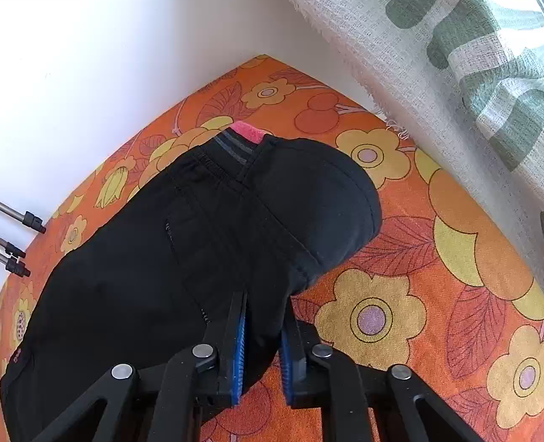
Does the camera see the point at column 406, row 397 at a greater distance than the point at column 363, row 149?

no

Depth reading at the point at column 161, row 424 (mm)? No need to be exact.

Estimated at 42 millimetres.

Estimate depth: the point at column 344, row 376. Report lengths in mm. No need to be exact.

Looks like 63 millimetres.

